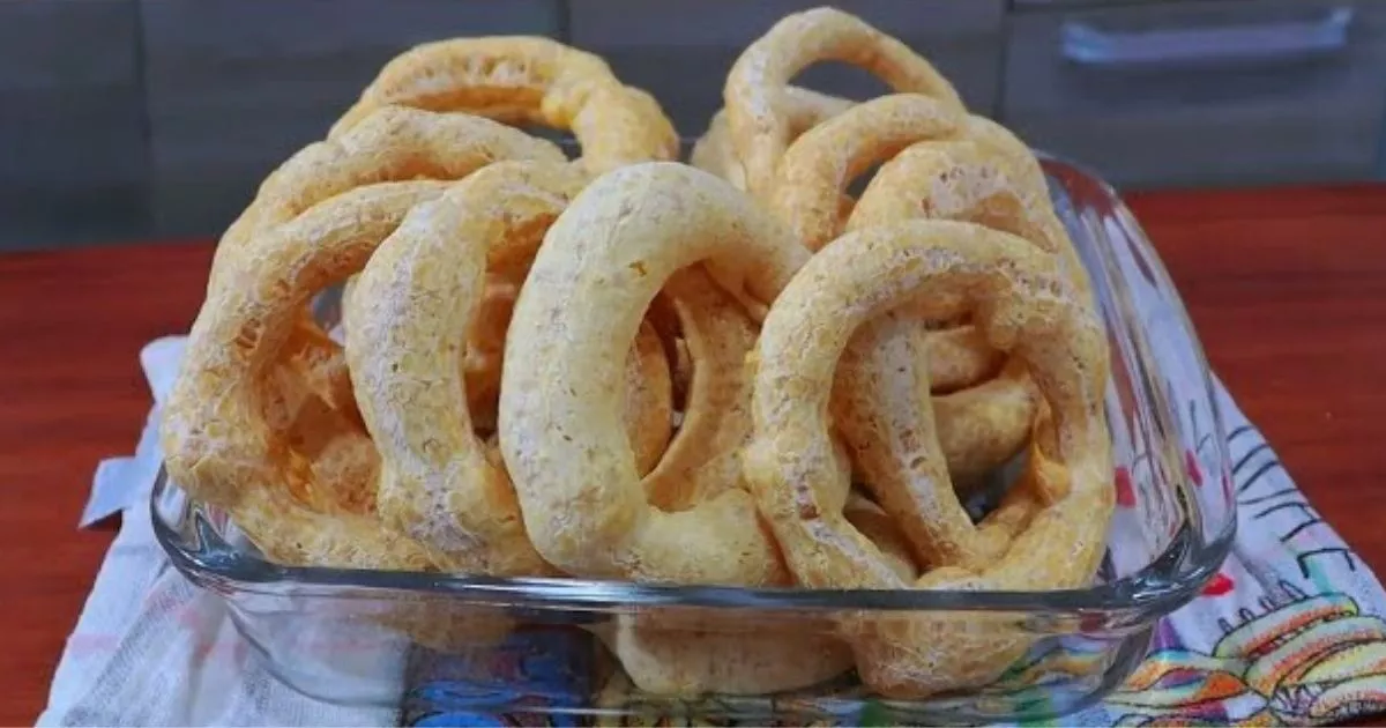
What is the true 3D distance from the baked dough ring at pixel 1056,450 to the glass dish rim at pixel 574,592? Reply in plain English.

Straight-line distance, the baked dough ring at pixel 1056,450 to the glass dish rim at pixel 574,592: 13.8 cm.

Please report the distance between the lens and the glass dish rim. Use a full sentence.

The camera's distance to the glass dish rim comes out to 53.3 cm.

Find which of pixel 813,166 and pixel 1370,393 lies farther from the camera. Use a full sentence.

When pixel 813,166 and pixel 1370,393 are compared by camera distance, the farther is pixel 1370,393.

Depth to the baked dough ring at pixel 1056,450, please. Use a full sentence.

The baked dough ring at pixel 1056,450 lies at roughly 60.1 cm from the camera.

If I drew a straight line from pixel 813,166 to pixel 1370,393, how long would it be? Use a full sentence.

The Euclidean distance from pixel 813,166 to pixel 1370,393 measures 20.9 cm.

